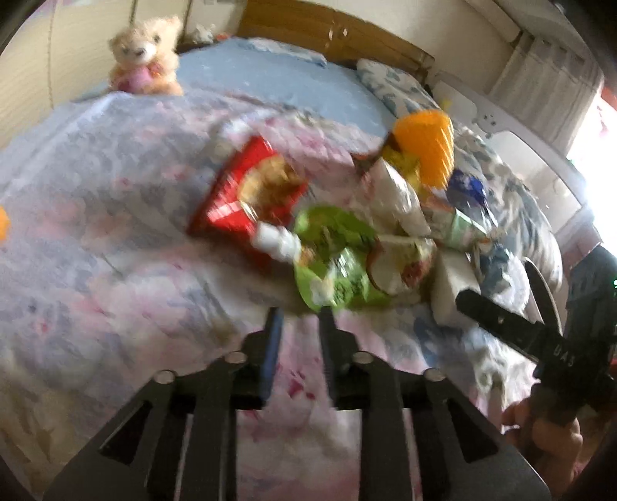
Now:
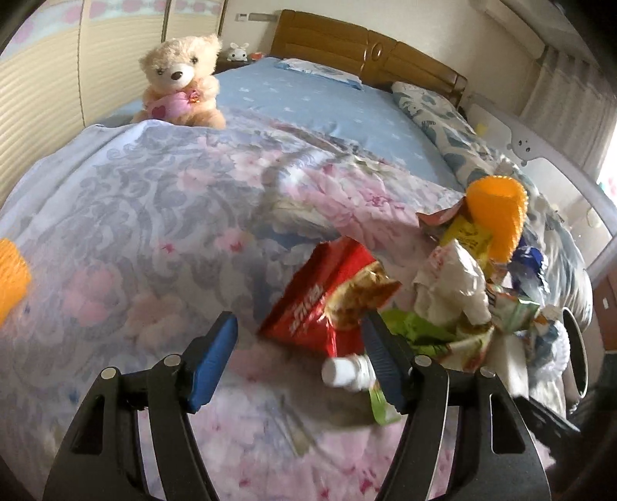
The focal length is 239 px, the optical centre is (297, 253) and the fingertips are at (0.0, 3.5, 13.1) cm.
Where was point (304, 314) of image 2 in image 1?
[220, 198]
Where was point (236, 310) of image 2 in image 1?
[173, 217]
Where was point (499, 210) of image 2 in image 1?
[423, 135]
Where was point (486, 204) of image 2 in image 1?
[410, 132]
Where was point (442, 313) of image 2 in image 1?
[379, 230]
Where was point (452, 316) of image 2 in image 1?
[389, 231]
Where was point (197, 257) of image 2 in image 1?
[146, 185]
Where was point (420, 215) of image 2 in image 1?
[353, 154]
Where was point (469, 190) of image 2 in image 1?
[396, 125]
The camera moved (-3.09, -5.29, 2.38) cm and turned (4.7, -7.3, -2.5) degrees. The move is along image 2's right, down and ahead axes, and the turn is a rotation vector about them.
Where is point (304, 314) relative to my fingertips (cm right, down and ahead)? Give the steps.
Match in image 1: (220, 198)
Lens distortion: small
With the camera's turn undone = (220, 198) rotated by (-4.7, 7.3, 2.5) degrees = (255, 217)
Parallax in y = 217 − 314 = -97 px
Pixels from centre = 217 − 253 = -36 px
Depth = (focal length × move down − pixels from centre × move ahead) ÷ parallax = (239 × (-5.29) − (-36) × 2.38) ÷ (-97) = (-1264.31 − (-85.68)) ÷ (-97) = -1178.63 ÷ (-97) = 12.2 cm
Right of the camera = (x − centre x) × depth ÷ focal length = (304 − 297) × 12.2 ÷ 239 = 0.4 cm
Down from the camera = (y − centre y) × depth ÷ focal length = (314 − 253) × 12.2 ÷ 239 = 3.1 cm
From the fingertips = (right, down, depth) − fingertips = (0.4, 3.1, 12.2) − (0.0, 3.5, 13.1) = (0.4, -0.4, -0.9) cm
Between the fingers? yes
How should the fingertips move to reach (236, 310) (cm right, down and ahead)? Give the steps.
Match in image 1: (173, 217)
Lens distortion: too large to triangulate
Estimated depth ≈ 14.8 cm
Right of the camera ≈ -3.9 cm
Down from the camera ≈ 3.7 cm
From the fingertips = (right, down, depth) − fingertips = (-3.9, 3.7, 14.8) − (0.0, 3.5, 13.1) = (-3.9, 0.2, 1.7) cm
Between the fingers? no
